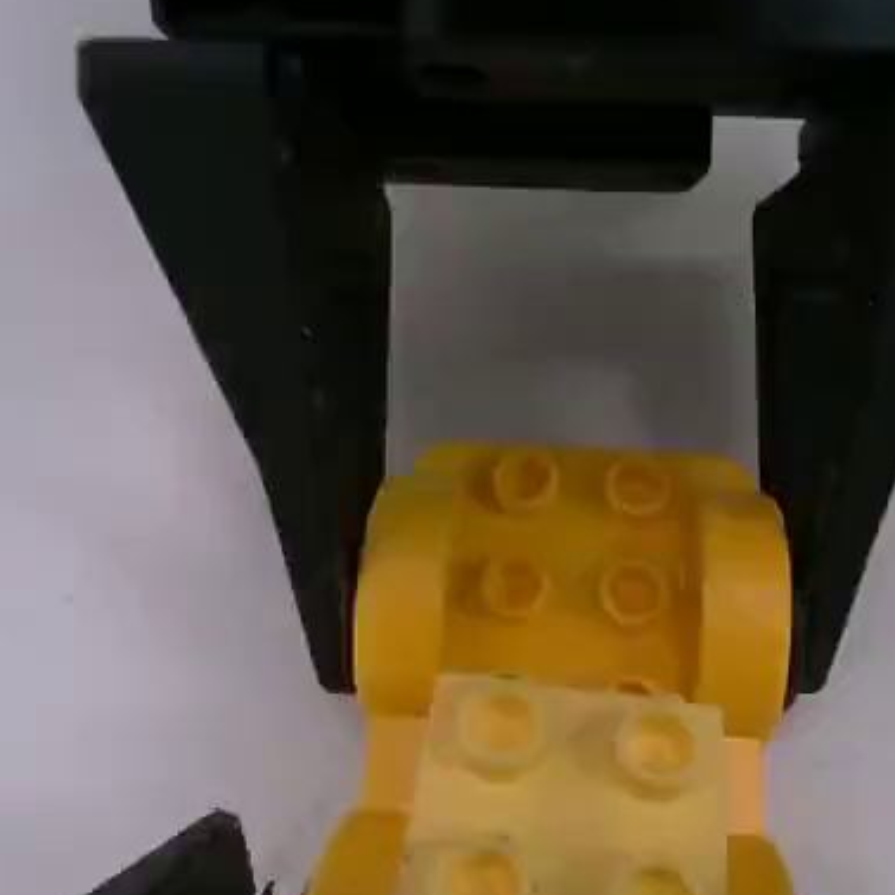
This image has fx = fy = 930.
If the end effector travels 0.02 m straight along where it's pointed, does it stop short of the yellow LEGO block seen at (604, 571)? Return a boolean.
True

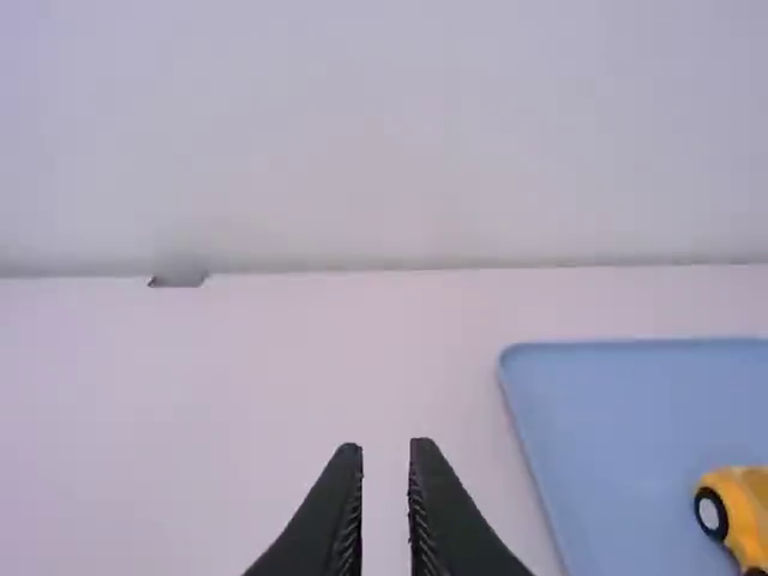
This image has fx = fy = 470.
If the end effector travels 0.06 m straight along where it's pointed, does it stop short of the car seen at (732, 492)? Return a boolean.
True

